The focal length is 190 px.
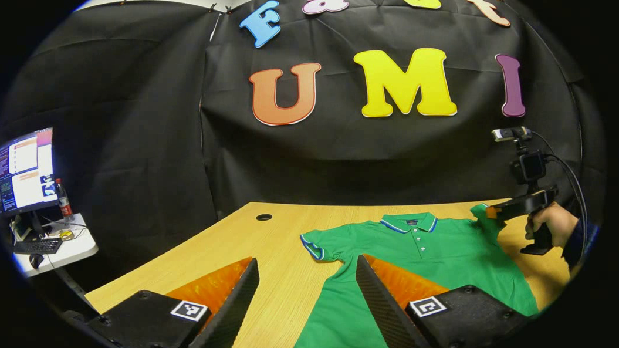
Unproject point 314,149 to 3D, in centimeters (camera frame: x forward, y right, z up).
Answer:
(56.3, 1.4, 8.3)

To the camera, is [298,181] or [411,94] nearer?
[411,94]

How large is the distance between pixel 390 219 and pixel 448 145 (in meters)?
0.319

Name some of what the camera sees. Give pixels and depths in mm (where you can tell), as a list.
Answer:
- side table (63,253)
- monitor (24,168)
- green polo shirt (431,254): 290 mm
- wooden table (261,242): 433 mm
- sleeve (483,215)

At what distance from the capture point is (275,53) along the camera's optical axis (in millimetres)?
512

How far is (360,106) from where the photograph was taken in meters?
0.503

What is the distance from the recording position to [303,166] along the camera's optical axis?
0.604 m

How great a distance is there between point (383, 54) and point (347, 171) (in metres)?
0.445

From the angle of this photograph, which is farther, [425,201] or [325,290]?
[425,201]

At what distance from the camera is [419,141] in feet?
1.571

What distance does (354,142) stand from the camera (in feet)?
1.742

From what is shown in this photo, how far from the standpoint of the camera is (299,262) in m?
0.343

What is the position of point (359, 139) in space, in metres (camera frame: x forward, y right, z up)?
(0.525, 0.145, 0.113)

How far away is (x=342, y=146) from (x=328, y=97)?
173mm

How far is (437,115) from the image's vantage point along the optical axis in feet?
1.450

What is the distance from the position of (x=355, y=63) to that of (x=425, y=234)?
0.570 m

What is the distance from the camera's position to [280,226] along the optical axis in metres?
0.510

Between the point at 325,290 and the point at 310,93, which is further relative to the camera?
the point at 310,93
